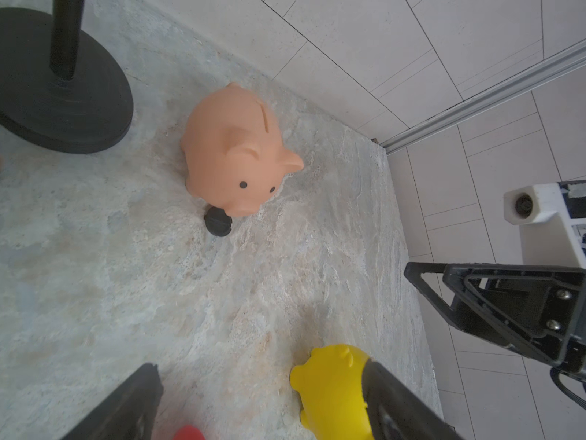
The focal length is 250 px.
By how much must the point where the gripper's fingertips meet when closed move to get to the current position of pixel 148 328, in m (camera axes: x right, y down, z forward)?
(-0.117, 0.036, 0.108)

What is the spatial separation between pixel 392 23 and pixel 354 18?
0.068m

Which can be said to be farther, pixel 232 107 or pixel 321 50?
pixel 321 50

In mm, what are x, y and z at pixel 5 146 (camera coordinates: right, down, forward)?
(-213, -52, 158)

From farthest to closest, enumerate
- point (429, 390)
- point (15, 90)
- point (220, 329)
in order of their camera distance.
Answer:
1. point (429, 390)
2. point (220, 329)
3. point (15, 90)

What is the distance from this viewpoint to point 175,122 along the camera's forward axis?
0.883ft

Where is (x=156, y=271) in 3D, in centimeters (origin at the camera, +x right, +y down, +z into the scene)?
(-13.0, 4.6, 21.7)

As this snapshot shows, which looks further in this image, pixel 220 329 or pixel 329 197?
pixel 329 197

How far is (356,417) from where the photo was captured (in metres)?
0.265

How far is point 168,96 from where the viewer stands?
0.270m

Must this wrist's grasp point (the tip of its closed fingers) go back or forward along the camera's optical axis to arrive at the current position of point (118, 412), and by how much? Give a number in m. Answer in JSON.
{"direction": "back", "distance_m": 0.032}

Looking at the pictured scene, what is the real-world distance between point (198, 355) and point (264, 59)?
0.420m

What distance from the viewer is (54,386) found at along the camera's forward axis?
0.148 meters

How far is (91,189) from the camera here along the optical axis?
19.3 cm

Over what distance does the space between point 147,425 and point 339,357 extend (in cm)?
25.3

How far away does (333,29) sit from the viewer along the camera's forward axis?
40.4cm

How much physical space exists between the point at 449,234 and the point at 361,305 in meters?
0.380

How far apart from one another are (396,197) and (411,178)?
0.061m

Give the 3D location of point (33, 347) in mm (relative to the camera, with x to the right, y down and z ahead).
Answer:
(-180, 83, 145)

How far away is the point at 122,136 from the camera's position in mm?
217

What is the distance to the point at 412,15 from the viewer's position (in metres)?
0.418

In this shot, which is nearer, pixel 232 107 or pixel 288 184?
pixel 232 107

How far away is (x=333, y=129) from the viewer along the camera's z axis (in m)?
0.547

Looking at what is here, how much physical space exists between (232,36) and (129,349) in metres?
0.401

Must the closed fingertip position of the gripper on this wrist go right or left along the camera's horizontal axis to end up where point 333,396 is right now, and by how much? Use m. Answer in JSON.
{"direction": "right", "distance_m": 0.056}

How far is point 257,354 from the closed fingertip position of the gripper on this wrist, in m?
0.210

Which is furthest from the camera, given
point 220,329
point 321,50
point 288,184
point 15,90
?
point 321,50
